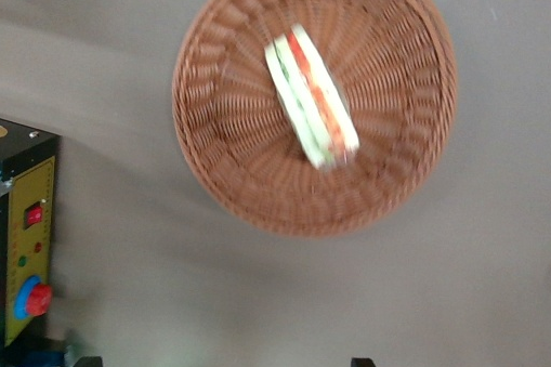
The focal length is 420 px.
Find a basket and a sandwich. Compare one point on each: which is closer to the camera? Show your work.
Basket: at (226, 158), depth ~ 50.4 cm
Sandwich: at (312, 96), depth ~ 39.6 cm
Depths: 39.6 < 50.4
Answer: sandwich
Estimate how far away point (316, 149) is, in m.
0.39
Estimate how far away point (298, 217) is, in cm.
51.2
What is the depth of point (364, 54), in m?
0.45
